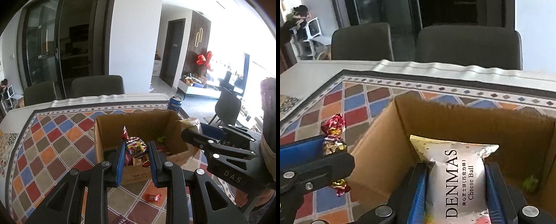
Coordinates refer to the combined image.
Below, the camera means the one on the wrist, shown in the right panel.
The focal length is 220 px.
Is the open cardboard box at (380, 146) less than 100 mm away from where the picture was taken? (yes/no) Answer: No.
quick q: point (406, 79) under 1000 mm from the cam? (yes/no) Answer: Yes.
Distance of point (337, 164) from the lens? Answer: Approximately 130 mm.
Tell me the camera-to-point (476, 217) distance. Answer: It's roughly 98 mm from the lens.
